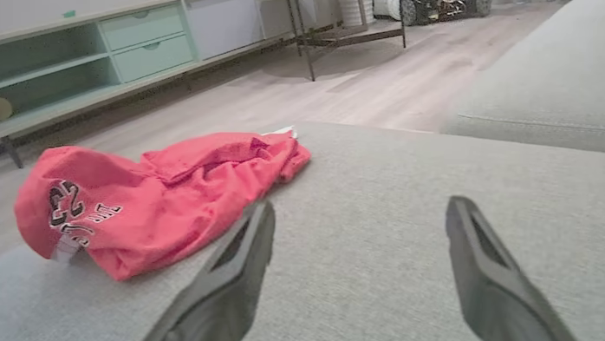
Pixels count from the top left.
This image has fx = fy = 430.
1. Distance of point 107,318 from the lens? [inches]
12.3
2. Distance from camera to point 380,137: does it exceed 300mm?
yes
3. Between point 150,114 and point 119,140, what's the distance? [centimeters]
33.6
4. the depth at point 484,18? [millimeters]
3001
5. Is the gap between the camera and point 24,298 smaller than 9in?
no
